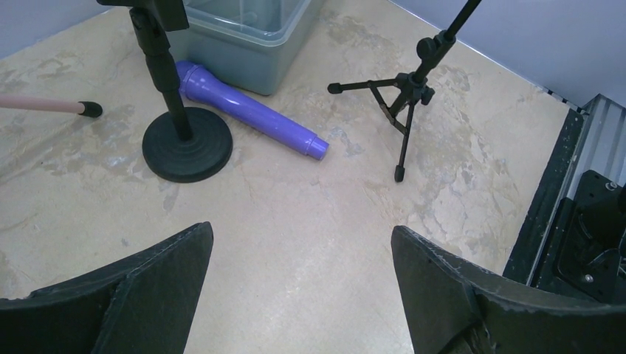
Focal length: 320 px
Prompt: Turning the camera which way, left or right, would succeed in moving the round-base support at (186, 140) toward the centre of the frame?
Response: left

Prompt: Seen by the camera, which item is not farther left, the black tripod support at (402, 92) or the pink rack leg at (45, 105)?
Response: the black tripod support

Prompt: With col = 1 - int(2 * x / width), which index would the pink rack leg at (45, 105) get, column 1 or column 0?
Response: column 1

